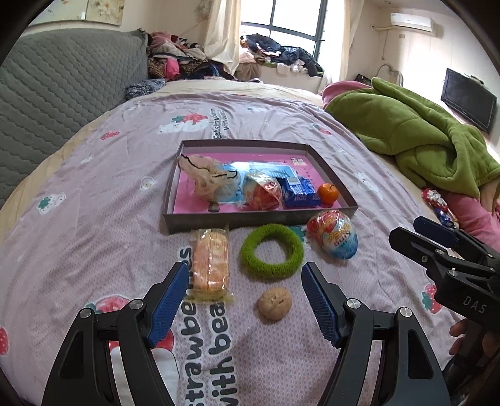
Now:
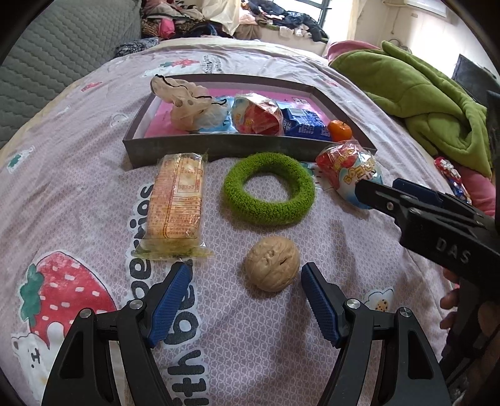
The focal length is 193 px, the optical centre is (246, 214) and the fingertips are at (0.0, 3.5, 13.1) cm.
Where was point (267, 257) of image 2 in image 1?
[272, 299]
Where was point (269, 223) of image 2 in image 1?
[273, 277]
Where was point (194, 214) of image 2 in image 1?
[225, 275]
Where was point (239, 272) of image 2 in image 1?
[254, 308]
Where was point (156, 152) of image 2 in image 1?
[189, 223]
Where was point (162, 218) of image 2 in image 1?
[205, 278]
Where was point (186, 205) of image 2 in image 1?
[219, 269]
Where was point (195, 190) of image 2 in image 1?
[224, 258]
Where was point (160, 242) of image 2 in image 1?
[204, 293]
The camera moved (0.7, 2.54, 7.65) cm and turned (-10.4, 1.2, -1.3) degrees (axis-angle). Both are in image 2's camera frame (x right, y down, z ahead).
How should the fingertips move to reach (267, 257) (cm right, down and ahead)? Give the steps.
In image 1: (272, 299)
Lens distortion: small
With the camera's turn undone = (272, 299) rotated by (10.4, -1.2, 1.3) degrees = (265, 260)
Shift in y = 260 - 257 = 3 px, too small to triangulate
Estimated depth ≈ 10.5 cm
Right of the camera = (x - centre x) · depth / focal length = (267 - 246) · 10.5 / 193 = 1.1 cm
Down from the camera = (y - centre y) · depth / focal length = (257 - 214) · 10.5 / 193 = 2.3 cm
Offset = (right, down, depth) - fingertips = (1.1, 2.3, 10.5) - (0.0, 3.5, 13.1) = (1.1, -1.2, -2.6) cm
Between the fingers? maybe
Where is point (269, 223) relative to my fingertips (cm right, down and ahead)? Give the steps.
In image 1: (273, 277)
Lens distortion: too large to triangulate
Estimated depth ≈ 13.6 cm
Right of the camera = (x - centre x) · depth / focal length = (269 - 246) · 13.6 / 193 = 1.6 cm
Down from the camera = (y - centre y) · depth / focal length = (223 - 214) · 13.6 / 193 = 0.6 cm
Offset = (right, down, depth) - fingertips = (1.6, 0.6, 13.6) - (0.0, 3.5, 13.1) = (1.6, -2.9, 0.5) cm
Between the fingers? no
